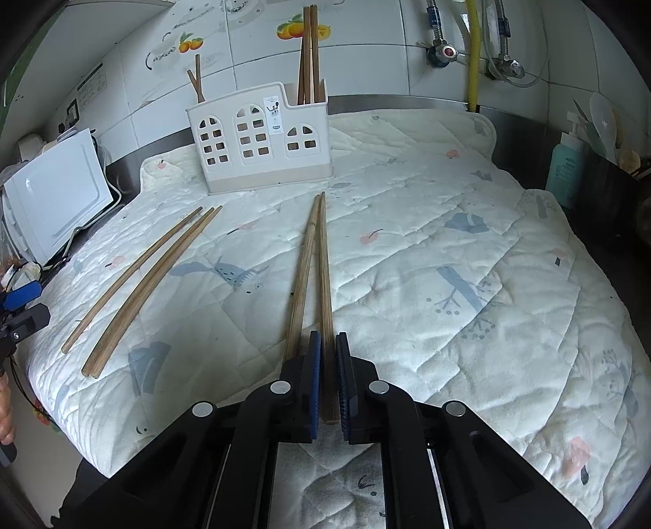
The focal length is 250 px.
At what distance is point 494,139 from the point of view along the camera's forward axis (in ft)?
1.12

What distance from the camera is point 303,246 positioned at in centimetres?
19.9

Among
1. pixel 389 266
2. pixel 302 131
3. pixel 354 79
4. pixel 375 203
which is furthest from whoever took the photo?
pixel 354 79

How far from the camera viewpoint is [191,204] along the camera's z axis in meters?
0.33

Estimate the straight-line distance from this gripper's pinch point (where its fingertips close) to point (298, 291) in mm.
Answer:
44

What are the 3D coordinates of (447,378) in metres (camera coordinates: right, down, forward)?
(0.060, 0.050, 0.105)

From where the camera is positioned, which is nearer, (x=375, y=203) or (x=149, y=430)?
(x=149, y=430)

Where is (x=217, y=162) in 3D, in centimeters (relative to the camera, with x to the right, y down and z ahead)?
(-15.3, -16.3, 30.8)

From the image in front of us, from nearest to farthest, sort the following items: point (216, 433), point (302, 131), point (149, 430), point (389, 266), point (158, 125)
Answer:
point (216, 433) < point (149, 430) < point (389, 266) < point (302, 131) < point (158, 125)

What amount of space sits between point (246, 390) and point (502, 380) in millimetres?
131

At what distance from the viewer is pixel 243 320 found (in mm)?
149

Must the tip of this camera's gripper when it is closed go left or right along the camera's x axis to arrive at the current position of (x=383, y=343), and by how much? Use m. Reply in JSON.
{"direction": "right", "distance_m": 0.030}

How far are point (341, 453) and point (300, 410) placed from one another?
0.130 feet

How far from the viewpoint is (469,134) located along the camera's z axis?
0.35 m

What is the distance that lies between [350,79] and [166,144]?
1.421 feet

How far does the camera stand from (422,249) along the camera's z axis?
18.2cm

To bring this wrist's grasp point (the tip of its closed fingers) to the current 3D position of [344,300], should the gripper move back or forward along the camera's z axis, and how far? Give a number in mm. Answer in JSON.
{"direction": "forward", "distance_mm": 24}

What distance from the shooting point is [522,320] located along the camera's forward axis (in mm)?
119

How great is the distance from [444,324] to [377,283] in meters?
0.05

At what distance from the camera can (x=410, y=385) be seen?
0.11 m

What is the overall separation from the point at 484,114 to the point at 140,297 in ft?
1.89

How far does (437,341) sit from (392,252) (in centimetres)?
8.2

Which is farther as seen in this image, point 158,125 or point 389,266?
point 158,125

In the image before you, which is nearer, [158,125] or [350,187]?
[350,187]

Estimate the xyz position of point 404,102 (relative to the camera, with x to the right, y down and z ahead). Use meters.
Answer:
(0.144, -0.315, 0.355)

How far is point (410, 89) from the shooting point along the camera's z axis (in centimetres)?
34.7

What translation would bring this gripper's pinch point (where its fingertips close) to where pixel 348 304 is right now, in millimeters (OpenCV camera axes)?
(13, -20, 21)
